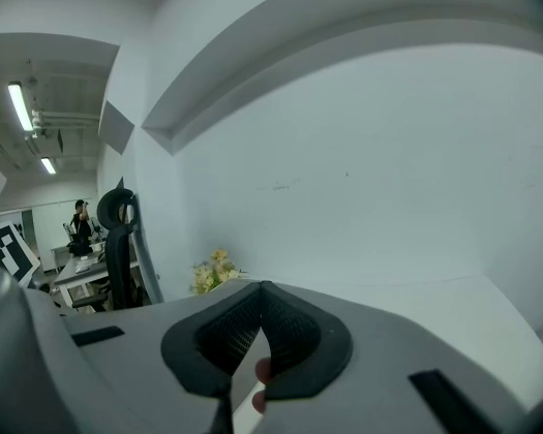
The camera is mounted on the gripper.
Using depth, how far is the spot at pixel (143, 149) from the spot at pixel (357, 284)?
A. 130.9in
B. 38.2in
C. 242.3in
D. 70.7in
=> B.
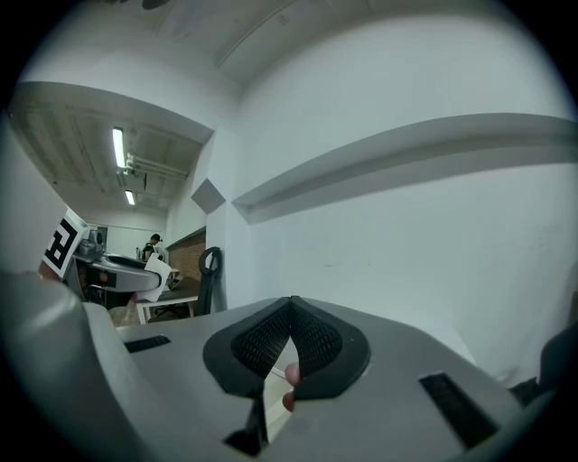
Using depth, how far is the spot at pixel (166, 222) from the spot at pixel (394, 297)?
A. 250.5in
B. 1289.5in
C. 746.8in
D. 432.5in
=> A.
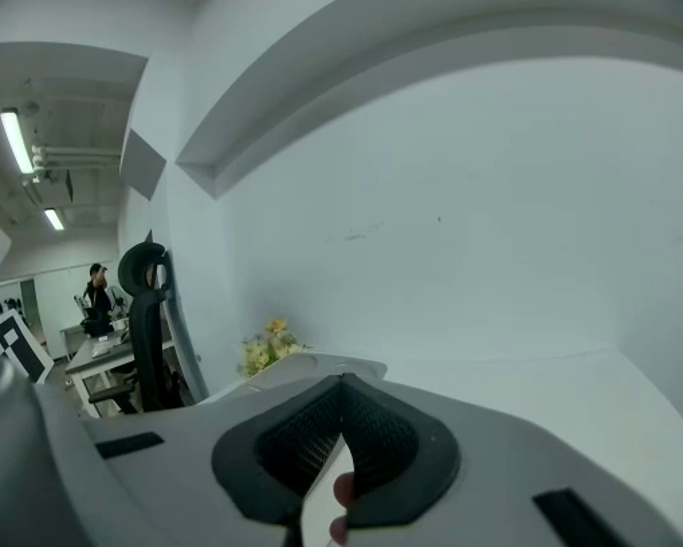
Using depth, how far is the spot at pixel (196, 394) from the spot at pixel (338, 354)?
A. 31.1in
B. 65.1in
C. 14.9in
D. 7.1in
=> A.
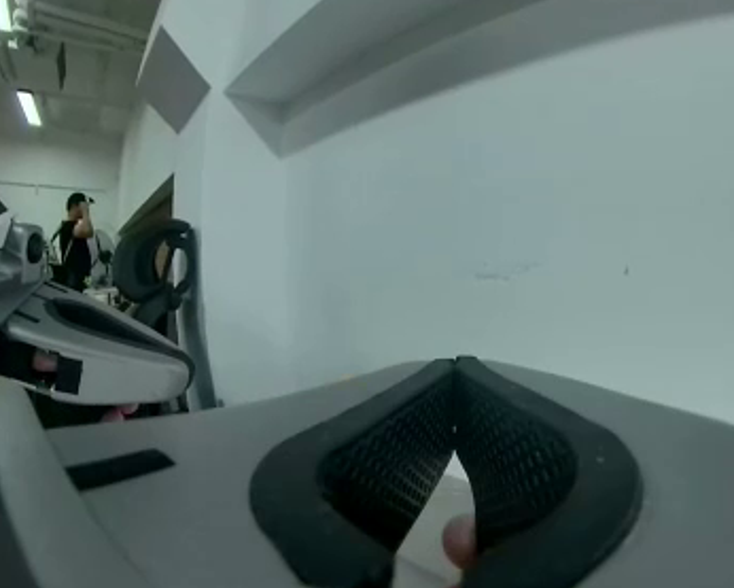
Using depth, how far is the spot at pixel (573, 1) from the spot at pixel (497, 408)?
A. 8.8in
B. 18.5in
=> B.
